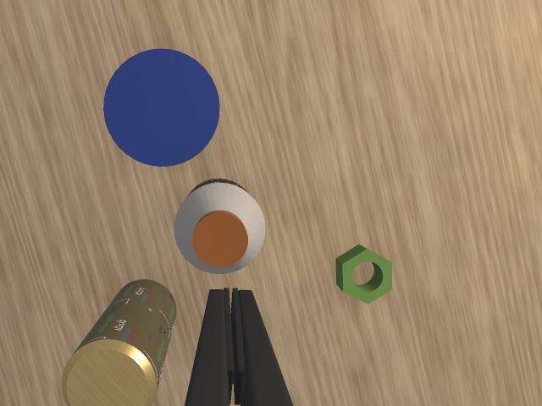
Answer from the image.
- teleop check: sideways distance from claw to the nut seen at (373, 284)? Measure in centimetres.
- 12.6 centimetres right.
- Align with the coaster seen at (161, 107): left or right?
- Left.
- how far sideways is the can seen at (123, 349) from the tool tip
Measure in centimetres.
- 5.3 centimetres left.
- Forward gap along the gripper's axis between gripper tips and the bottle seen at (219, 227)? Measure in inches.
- 3.7 inches.
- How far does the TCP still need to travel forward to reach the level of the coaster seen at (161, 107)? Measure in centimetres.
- 24.0 centimetres.
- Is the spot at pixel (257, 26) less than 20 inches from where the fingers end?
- Yes.
